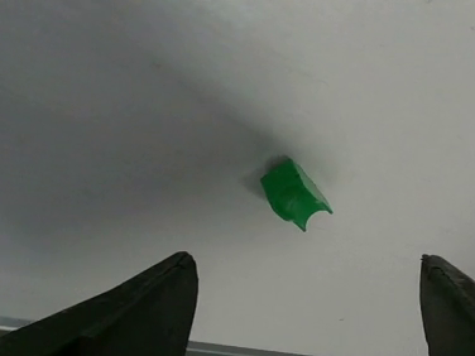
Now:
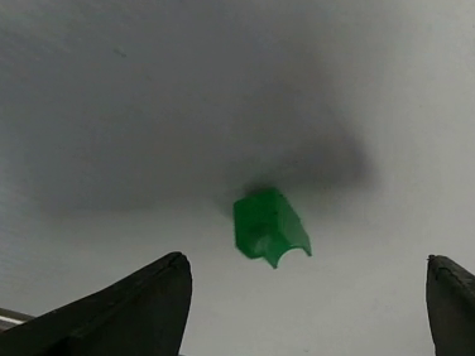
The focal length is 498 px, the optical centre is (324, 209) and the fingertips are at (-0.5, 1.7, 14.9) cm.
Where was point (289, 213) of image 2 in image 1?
[307, 179]
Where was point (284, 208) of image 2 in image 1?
[302, 175]
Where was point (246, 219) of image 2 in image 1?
[274, 187]
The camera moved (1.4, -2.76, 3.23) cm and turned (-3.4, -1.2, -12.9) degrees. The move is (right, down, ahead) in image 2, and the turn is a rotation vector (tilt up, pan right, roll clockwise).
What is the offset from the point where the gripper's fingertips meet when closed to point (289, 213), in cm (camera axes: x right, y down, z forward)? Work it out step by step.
Same point in image 1: (307, 179)
Lens distortion: small
Corrected for the turn = (307, 179) rotated by (3.4, 1.2, 12.9) degrees = (328, 148)
Shift in y = 148 − 213 = -65 px
Pixels from centre = 148 − 209 = -61 px
Depth = (focal length × move down − pixels from centre × move ahead) ÷ shift = (498 × (-2.76) − (-61) × 3.23) ÷ (-65) = (-1374.48 − (-197.03)) ÷ (-65) = -1177.45 ÷ (-65) = 18.1 cm
Right of the camera = (x − centre x) × depth ÷ focal length = (289 − 324) × 18.1 ÷ 498 = -1.3 cm
Down from the camera = (y − centre y) × depth ÷ focal length = (213 − 209) × 18.1 ÷ 498 = 0.1 cm
From the fingertips = (right, down, depth) − fingertips = (-1.3, 0.1, 18.1) − (-0.5, 1.7, 14.9) = (-0.8, -1.6, 3.2) cm
Between the fingers? no
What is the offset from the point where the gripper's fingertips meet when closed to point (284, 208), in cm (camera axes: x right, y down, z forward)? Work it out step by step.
Same point in image 1: (302, 175)
Lens distortion: small
Corrected for the turn = (302, 175) rotated by (3.4, 1.2, 12.9) degrees = (324, 143)
Shift in y = 143 − 208 = -65 px
Pixels from centre = 143 − 209 = -66 px
Depth = (focal length × move down − pixels from centre × move ahead) ÷ shift = (498 × (-2.76) − (-66) × 3.23) ÷ (-65) = (-1374.48 − (-213.18)) ÷ (-65) = -1161.3 ÷ (-65) = 17.9 cm
Right of the camera = (x − centre x) × depth ÷ focal length = (284 − 324) × 17.9 ÷ 498 = -1.4 cm
Down from the camera = (y − centre y) × depth ÷ focal length = (208 − 209) × 17.9 ÷ 498 = 0.0 cm
From the fingertips = (right, down, depth) − fingertips = (-1.4, 0.0, 17.9) − (-0.5, 1.7, 14.9) = (-0.9, -1.7, 3.0) cm
Between the fingers? no
